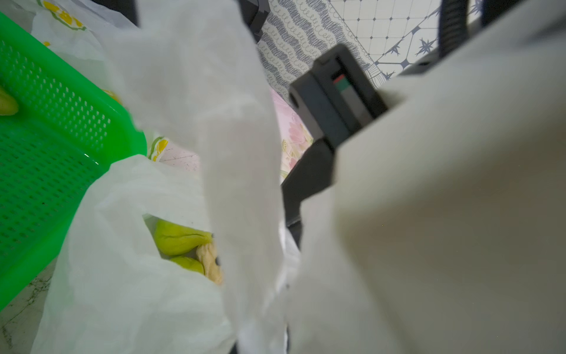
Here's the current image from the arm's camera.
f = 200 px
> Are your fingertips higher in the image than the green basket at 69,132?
no
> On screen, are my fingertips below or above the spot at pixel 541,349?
above
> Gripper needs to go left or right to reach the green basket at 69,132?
left
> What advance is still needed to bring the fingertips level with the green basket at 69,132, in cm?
20.3
